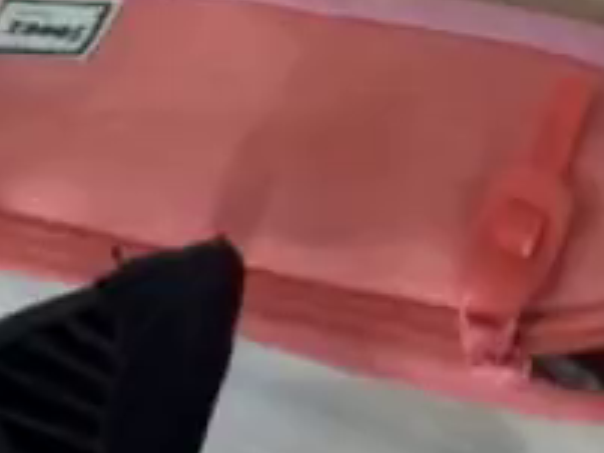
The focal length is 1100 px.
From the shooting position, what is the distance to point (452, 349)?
8.85 inches

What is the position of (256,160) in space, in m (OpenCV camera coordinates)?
(-0.009, -0.014, 0.243)

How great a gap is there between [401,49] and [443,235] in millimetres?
54

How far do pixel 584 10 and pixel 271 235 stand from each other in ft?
0.328

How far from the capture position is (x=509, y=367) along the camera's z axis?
8.61 inches

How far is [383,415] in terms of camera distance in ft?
1.260

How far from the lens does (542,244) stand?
0.712ft

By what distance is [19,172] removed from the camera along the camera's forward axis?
0.252m

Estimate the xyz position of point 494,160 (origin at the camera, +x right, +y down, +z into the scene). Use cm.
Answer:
(4.1, -1.4, 23.1)

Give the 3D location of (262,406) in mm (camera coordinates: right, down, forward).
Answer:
(-13, 65, 405)

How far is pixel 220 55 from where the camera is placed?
0.868ft

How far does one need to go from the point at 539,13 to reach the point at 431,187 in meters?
0.067

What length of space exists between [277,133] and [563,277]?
0.234 feet

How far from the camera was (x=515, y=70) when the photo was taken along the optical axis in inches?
9.69

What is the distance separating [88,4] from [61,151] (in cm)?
5.0

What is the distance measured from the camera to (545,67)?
9.65 inches

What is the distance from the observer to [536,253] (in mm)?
217

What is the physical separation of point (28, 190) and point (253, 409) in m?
0.179
